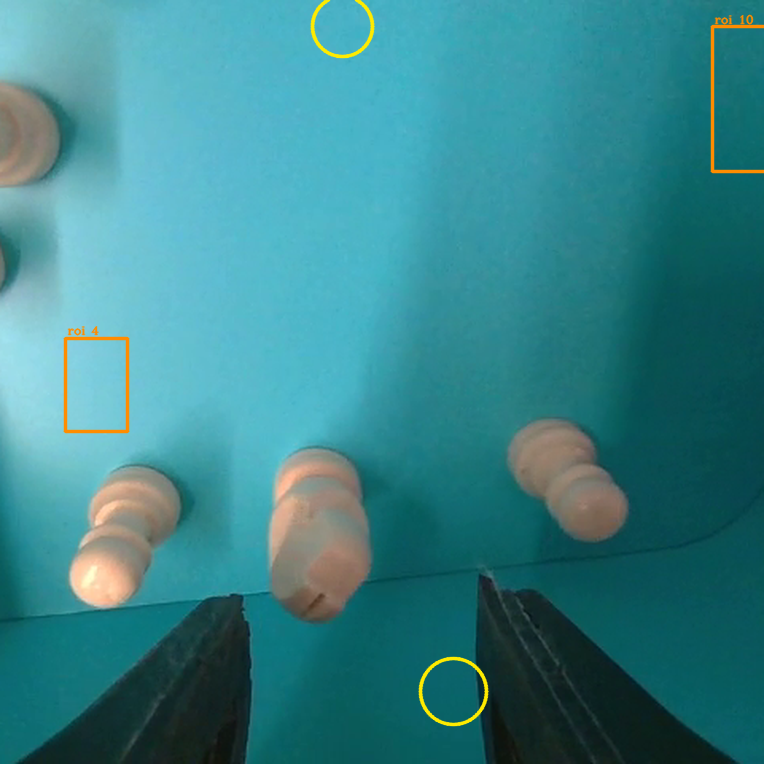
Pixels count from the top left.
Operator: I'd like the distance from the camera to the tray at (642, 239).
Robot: approximately 123 mm
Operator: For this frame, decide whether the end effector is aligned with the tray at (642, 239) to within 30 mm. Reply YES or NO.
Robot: NO
